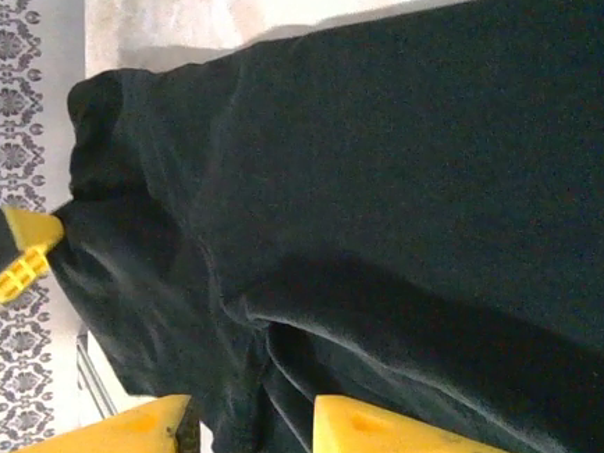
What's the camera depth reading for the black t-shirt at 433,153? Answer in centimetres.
18.9
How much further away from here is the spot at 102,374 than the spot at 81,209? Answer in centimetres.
24.0
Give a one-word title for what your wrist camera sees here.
Laundry
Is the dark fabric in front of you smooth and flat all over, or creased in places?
Creased in places
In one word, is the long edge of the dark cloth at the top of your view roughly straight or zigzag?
Straight
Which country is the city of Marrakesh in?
Morocco
